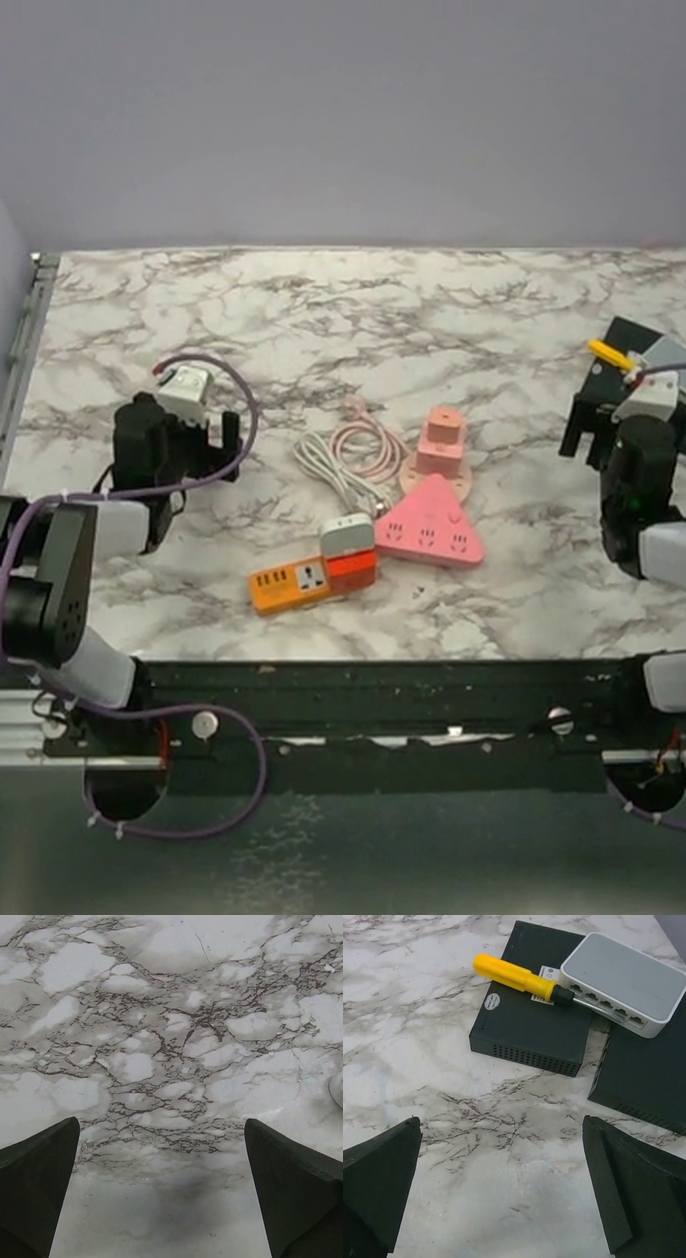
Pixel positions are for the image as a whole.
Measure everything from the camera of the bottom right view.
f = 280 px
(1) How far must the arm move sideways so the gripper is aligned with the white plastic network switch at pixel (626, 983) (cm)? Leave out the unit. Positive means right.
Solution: +10.5
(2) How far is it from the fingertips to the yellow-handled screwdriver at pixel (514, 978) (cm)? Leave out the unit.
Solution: 15.7
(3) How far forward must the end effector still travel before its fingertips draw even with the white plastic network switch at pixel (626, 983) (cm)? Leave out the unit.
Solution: 14.5
